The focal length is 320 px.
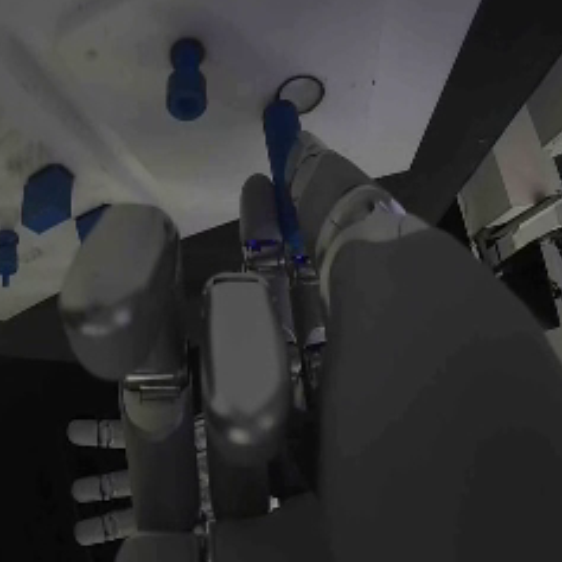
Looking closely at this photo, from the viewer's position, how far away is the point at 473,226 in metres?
1.322

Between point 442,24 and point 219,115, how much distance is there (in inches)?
4.16

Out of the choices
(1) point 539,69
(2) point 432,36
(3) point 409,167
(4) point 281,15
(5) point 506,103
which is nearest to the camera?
(4) point 281,15

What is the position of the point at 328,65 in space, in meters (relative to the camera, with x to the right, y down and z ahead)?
(0.017, -0.073, 0.123)

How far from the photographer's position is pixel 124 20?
0.086 metres

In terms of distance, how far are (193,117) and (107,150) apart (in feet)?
0.191

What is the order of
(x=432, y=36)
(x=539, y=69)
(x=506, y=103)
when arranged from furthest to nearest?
(x=506, y=103), (x=539, y=69), (x=432, y=36)

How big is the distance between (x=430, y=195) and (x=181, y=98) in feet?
0.904

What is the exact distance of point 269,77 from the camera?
0.123 metres

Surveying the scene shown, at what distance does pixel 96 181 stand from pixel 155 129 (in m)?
0.041

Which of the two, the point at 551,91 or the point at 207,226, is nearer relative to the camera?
the point at 207,226

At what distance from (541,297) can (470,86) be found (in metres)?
1.459

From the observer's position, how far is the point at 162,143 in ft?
0.467

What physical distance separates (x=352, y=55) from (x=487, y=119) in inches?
5.60

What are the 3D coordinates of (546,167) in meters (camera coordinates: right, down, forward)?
(1.235, -0.468, 1.127)

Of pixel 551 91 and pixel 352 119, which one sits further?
pixel 551 91

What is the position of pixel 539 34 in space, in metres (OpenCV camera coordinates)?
(0.135, -0.117, 0.118)

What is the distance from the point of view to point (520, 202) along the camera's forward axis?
3.624ft

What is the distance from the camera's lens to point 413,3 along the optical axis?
104 mm

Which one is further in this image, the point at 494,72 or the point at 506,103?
the point at 506,103

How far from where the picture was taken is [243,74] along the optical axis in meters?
0.119

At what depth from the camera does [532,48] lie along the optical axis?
0.128 meters

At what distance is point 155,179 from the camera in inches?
6.42
